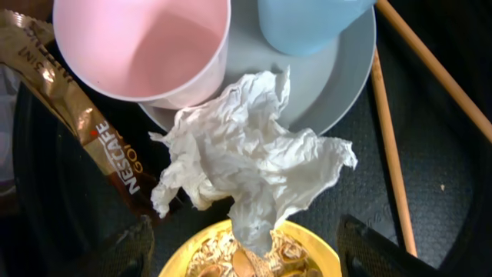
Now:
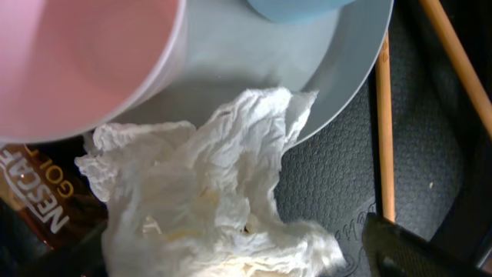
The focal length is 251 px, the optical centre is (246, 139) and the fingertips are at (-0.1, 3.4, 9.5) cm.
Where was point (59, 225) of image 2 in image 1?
[134, 190]
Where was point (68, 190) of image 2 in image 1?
[139, 168]
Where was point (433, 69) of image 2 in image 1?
[426, 88]
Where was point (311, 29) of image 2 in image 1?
[317, 61]
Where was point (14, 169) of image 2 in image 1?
[110, 145]
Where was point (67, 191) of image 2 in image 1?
[139, 168]
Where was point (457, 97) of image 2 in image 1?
[447, 105]
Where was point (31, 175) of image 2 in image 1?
[119, 150]
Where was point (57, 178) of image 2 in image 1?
[133, 157]
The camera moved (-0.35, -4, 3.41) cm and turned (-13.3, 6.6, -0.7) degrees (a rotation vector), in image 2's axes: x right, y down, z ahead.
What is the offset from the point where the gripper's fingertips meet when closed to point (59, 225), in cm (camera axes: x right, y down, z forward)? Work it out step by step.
In image 1: (134, 190)
Lens distortion: small
With the camera's turn undone = (134, 190) rotated by (13.3, -6.6, 0.7) degrees = (100, 131)
Shift in y = 131 - 225 = -94 px
Pixels from centre = 131 - 139 = -8 px
Depth = (focal length × move down - pixels from centre × move ahead) / shift = (251 × (-4) - (-8) × 3.41) / (-94) = (-1004 - (-27.28)) / (-94) = -976.72 / (-94) = 10.4 cm
Right of the camera ≈ -7.9 cm
Down from the camera ≈ 3.6 cm
From the fingertips = (right, down, depth) - fingertips = (-7.9, 3.6, 10.4) - (-0.1, 3.4, 9.5) = (-7.8, 0.2, 0.9) cm
Between the fingers? no
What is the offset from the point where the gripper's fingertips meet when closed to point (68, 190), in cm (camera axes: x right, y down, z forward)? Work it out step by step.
In image 1: (139, 168)
Lens distortion: small
With the camera's turn undone = (139, 168) rotated by (13.3, -6.6, 0.7) degrees = (103, 108)
Shift in y = 108 - 190 = -82 px
Pixels from centre = 108 - 139 = -31 px
Depth = (focal length × move down - pixels from centre × move ahead) / shift = (251 × (-4) - (-31) × 3.41) / (-82) = (-1004 - (-105.71)) / (-82) = -898.29 / (-82) = 11.0 cm
Right of the camera = (x - centre x) × depth / focal length = (68 - 246) × 11.0 / 251 = -7.8 cm
Down from the camera = (y - centre y) × depth / focal length = (190 - 139) × 11.0 / 251 = 2.2 cm
From the fingertips = (right, down, depth) - fingertips = (-7.8, 2.2, 11.0) - (-0.1, 3.4, 9.5) = (-7.7, -1.2, 1.5) cm
Between the fingers? no
